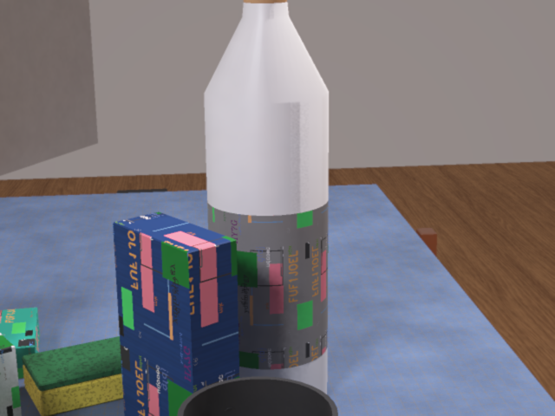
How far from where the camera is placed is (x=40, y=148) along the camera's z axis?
5461 mm

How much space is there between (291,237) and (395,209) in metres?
0.580

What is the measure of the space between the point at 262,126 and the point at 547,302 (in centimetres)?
287.7

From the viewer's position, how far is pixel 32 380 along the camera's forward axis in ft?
2.298

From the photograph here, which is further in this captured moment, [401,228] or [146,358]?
[401,228]

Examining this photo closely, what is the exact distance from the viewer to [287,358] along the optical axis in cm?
67.0

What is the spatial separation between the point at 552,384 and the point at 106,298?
6.779 ft

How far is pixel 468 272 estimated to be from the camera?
141.85 inches

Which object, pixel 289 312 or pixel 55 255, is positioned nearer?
pixel 289 312

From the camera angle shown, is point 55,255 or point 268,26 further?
point 55,255

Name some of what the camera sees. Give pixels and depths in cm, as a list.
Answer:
- sponge [75,376]: 69.0 cm

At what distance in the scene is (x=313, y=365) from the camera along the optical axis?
685mm

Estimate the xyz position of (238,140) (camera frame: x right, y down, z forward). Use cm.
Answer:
(-2.7, -4.5, 62.8)

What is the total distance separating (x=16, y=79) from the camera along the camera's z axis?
521.0 cm

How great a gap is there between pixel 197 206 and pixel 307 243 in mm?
589

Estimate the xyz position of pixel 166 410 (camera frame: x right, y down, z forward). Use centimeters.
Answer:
(-7.2, 13.1, 60.4)

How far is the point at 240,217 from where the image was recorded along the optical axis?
643 mm

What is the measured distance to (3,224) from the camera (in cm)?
116.1
